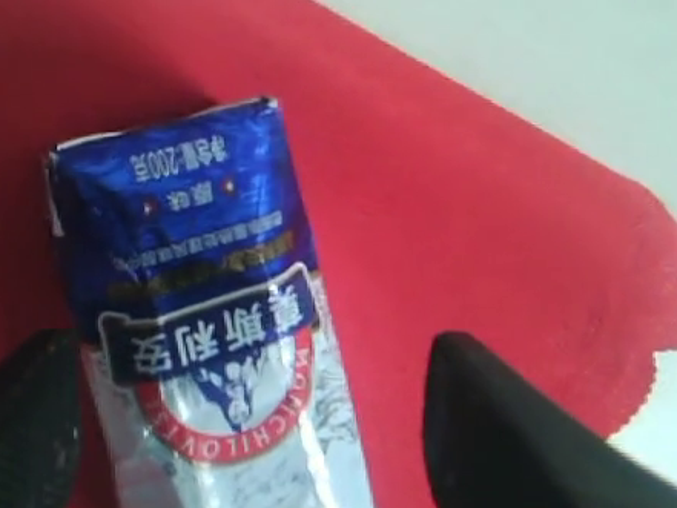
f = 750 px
What's the z-distance of the carton located at (209, 300) from the camera? Give it in cm. No need to be exact.
=> 14 centimetres
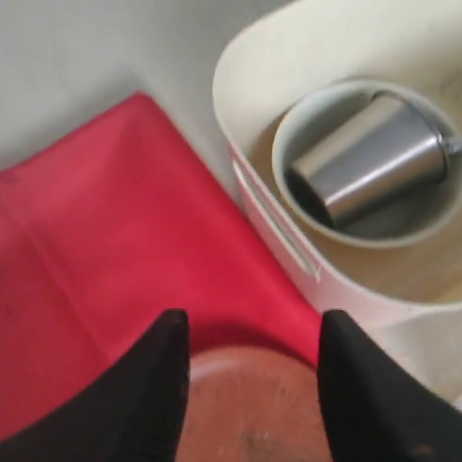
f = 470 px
What's the z-distance of the pale green-white bowl located at (280, 160) from the camera? Give it in cm. No need to be exact.
=> 32 centimetres
